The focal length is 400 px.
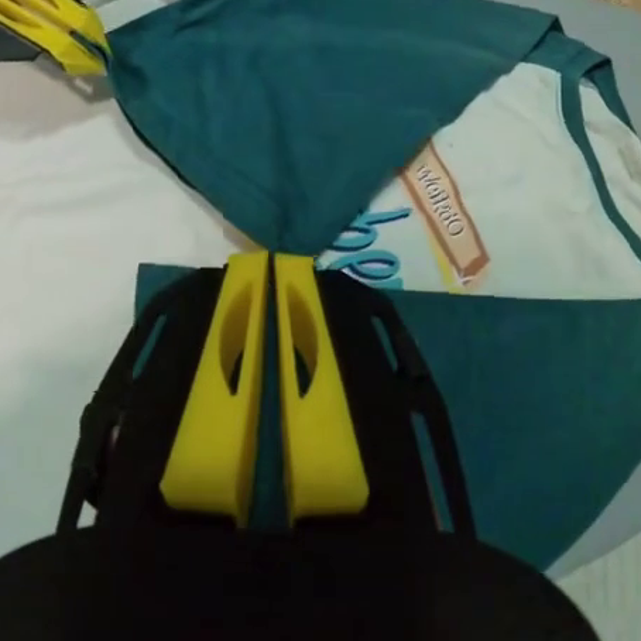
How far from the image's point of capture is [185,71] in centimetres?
36.2

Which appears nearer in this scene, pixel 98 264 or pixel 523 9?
pixel 98 264

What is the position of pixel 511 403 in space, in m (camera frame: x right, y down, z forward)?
(0.166, 0.074, 0.327)

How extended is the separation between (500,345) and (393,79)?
0.304 m

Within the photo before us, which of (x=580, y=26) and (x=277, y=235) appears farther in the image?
(x=580, y=26)

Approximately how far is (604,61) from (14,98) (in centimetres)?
84.8

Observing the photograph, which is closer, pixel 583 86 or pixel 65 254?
pixel 65 254

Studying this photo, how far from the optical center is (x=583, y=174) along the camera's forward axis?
15.43 inches

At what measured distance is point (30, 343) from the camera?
305 mm

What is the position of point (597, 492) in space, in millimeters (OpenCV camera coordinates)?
(264, 167, 315)

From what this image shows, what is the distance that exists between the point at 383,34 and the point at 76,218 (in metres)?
0.416

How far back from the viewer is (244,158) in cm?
35.5

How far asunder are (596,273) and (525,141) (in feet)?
0.537

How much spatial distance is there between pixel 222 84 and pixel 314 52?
0.115 m

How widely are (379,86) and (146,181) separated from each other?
0.271 metres

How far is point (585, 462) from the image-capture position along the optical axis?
31.8 cm

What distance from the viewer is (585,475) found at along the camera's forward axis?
316mm

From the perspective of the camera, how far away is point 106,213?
13.19 inches

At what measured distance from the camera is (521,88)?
413 millimetres

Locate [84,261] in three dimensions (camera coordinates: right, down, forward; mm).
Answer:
(-218, -50, 324)

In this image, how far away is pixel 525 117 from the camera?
1.321 feet
